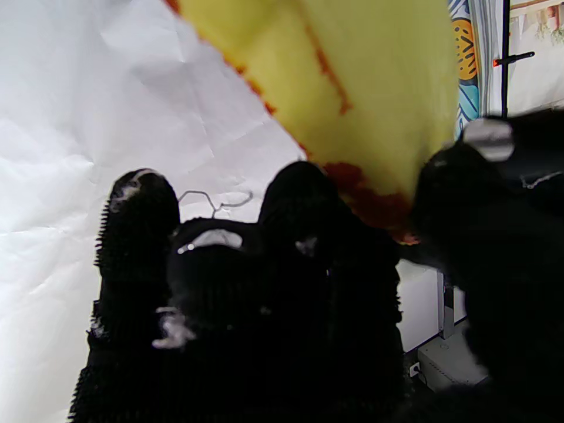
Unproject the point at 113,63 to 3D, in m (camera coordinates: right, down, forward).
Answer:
(-0.363, -0.318, 0.681)

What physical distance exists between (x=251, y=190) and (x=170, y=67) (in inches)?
13.25

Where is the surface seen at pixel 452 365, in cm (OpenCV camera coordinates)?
(113.2, 102.3, 214.6)

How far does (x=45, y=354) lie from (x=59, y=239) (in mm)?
239

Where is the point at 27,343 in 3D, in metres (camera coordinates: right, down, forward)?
(-0.516, 0.268, 0.627)

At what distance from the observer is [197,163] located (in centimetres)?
74.4

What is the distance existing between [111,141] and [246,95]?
0.325 meters

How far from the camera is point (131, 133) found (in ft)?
2.319

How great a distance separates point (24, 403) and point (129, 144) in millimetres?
574

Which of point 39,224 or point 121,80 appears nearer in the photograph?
point 39,224

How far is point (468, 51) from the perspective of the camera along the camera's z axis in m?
1.036

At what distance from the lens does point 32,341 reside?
0.631 metres

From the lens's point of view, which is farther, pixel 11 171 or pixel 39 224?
pixel 39 224

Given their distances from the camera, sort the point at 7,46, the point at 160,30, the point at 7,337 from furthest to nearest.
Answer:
the point at 160,30 → the point at 7,337 → the point at 7,46

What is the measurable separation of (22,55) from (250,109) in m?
0.449

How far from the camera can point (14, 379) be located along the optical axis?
615 millimetres

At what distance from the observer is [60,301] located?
657 mm

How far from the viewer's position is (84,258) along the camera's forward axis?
0.679m

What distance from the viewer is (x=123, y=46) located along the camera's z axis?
0.686 m

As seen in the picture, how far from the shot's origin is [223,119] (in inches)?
29.99

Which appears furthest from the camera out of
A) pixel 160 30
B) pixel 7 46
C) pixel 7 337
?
pixel 160 30

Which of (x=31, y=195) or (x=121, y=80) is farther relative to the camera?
(x=121, y=80)

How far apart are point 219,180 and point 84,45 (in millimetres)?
387
